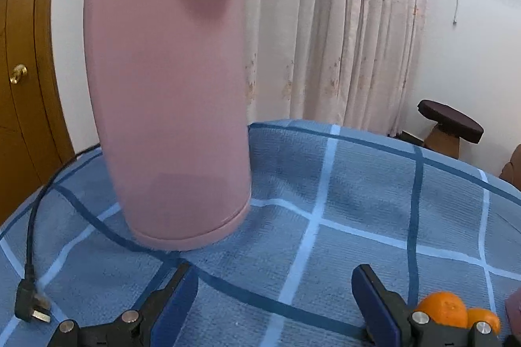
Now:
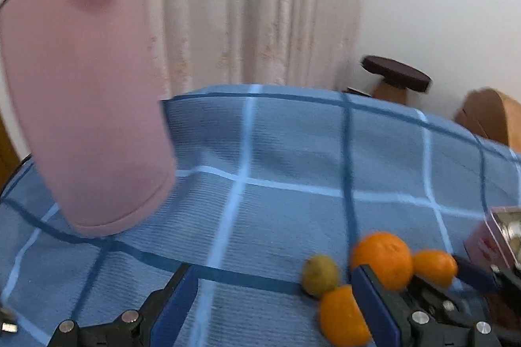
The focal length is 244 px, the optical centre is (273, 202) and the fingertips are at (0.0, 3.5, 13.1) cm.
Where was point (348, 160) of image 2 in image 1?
[415, 214]
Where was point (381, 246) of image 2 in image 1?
[444, 304]
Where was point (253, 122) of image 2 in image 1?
[332, 164]
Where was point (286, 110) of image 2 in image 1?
[364, 157]
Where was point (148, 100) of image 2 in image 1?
[238, 122]
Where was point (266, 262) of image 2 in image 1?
[334, 304]
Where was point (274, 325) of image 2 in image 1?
out of view
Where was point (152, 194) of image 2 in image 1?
[227, 219]
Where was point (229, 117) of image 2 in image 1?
[308, 154]
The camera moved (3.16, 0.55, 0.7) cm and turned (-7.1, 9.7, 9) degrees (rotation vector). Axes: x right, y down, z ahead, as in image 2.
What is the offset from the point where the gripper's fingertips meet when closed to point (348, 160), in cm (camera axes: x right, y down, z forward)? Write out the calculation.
In image 1: (415, 214)
Lens distortion: too large to triangulate
Depth by eye ~ 24.0 cm
Right of the camera ~ 7.7 cm
Down from the camera ~ -4.3 cm
From the fingertips = (right, down, depth) - fingertips = (7.7, -4.3, 24.0) - (0.0, 3.5, 13.1) = (7.7, -7.8, 10.9) cm
Would the fingertips close on that exact spot? no
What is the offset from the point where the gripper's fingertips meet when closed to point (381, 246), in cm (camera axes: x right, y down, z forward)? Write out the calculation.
In image 1: (444, 304)
Lens distortion: too large to triangulate
Depth by eye ~ 15.1 cm
Right of the camera ~ 7.3 cm
Down from the camera ~ 3.0 cm
From the fingertips = (right, down, depth) - fingertips = (7.3, 3.0, 15.1) - (0.0, 3.5, 13.1) = (7.3, -0.5, 2.0) cm
Would the fingertips close on that exact spot? no
